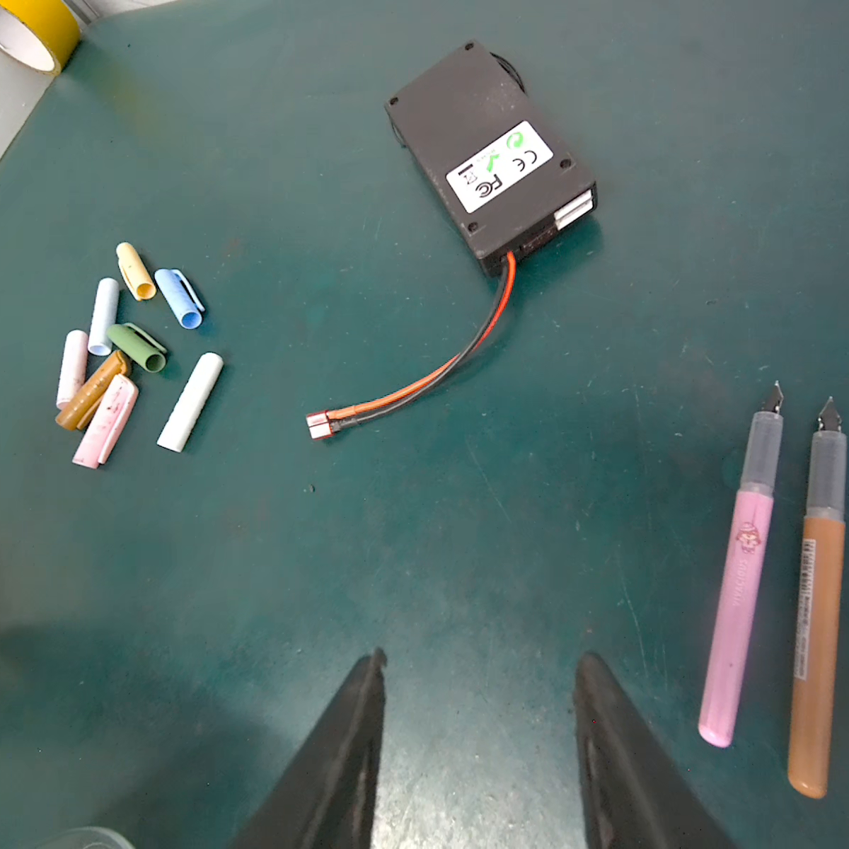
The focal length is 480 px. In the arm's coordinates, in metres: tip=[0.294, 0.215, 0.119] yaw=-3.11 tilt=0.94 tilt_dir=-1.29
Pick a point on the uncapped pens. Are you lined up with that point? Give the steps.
Uncapped pens: pixel (818, 588)
Where the gripper would land if lowered vertically: (561, 662)
Gap right in the picture ≈ 0.090 m
Gap up in the picture ≈ 0.021 m
Picture right, in the arm's axes = (cos(yaw), sin(yaw)) = (cos(-3.11), sin(-3.11)) = (-1.000, -0.032)
Picture up, in the arm's axes = (-sin(yaw), cos(yaw)) = (0.032, -1.000)
Move = gap right × picture right + gap up × picture up = 0.090 × (-1.000, -0.032) + 0.021 × (0.032, -1.000) = (-0.089, -0.024) m
Goal = tip + move = (0.294, 0.215) + (-0.089, -0.024) = (0.205, 0.191) m
Distance to move = √((-0.089)² + (-0.024)²) = 0.092 m
Lined up (within 0.02 m)? 0.092 ≥ 0.02, so no
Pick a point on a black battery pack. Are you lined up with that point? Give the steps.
Black battery pack: pixel (491, 154)
Where the gripper would land if lowered vertically: (561, 662)
Gap right in the picture ≈ -0.012 m
Gap up in the picture ≈ 0.227 m
Picture right, in the arm's axes = (cos(yaw), sin(yaw)) = (cos(-3.11), sin(-3.11)) = (-1.000, -0.032)
Picture up, in the arm's axes = (-sin(yaw), cos(yaw)) = (0.032, -1.000)
Move = gap right × picture right + gap up × picture up = -0.012 × (-1.000, -0.032) + 0.227 × (0.032, -1.000) = (0.019, -0.227) m
Goal = tip + move = (0.294, 0.215) + (0.019, -0.227) = (0.313, -0.012) m
Distance to move = √(0.019² + (-0.227)²) = 0.228 m
Lined up (within 0.02 m)? 0.228 ≥ 0.02, so no
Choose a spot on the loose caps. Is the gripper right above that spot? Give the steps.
Loose caps: pixel (118, 361)
Where the gripper would land if lowered vertically: (561, 662)
Gap right in the picture ≈ -0.280 m
Gap up in the picture ≈ 0.170 m
Picture right, in the arm's axes = (cos(yaw), sin(yaw)) = (cos(-3.11), sin(-3.11)) = (-1.000, -0.032)
Picture up, in the arm's axes = (-sin(yaw), cos(yaw)) = (0.032, -1.000)
Move = gap right × picture right + gap up × picture up = -0.280 × (-1.000, -0.032) + 0.170 × (0.032, -1.000) = (0.285, -0.161) m
Goal = tip + move = (0.294, 0.215) + (0.285, -0.161) = (0.579, 0.054) m
Distance to move = √(0.285² + (-0.161)²) = 0.327 m
Lined up (within 0.02 m)? 0.327 ≥ 0.02, so no
